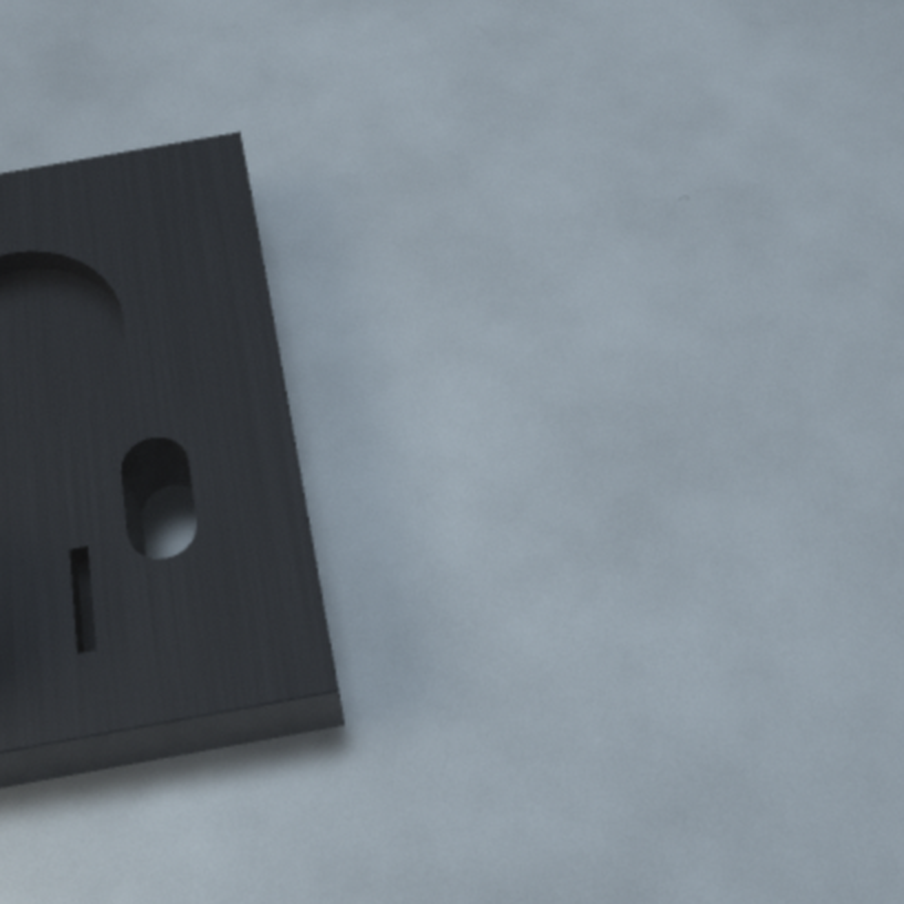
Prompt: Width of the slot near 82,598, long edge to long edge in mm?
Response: 4 millimetres

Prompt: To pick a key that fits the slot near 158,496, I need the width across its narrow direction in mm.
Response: 16 millimetres

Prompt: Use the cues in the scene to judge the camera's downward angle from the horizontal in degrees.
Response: 61°

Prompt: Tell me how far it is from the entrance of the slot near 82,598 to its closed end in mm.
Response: 7 millimetres

